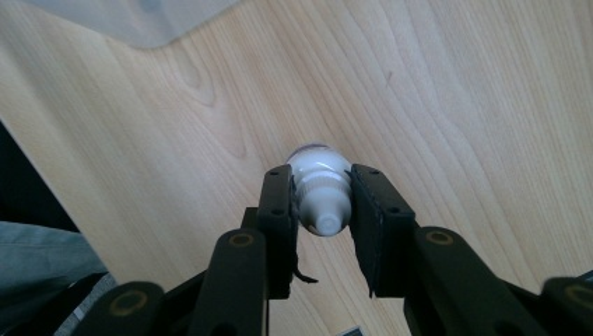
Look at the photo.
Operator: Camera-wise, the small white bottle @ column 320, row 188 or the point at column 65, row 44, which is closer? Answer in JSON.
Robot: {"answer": "small white bottle @ column 320, row 188"}
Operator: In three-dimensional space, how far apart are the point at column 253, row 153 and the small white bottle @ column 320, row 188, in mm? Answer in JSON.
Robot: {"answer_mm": 102}
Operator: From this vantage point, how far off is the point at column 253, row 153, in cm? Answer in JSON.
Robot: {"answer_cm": 18.9}
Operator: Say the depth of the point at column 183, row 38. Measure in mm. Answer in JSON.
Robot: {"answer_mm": 177}
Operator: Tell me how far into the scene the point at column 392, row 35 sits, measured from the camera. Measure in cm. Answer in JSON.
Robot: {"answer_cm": 17.8}
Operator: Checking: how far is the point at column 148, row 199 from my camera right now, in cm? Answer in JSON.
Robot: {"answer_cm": 19.3}
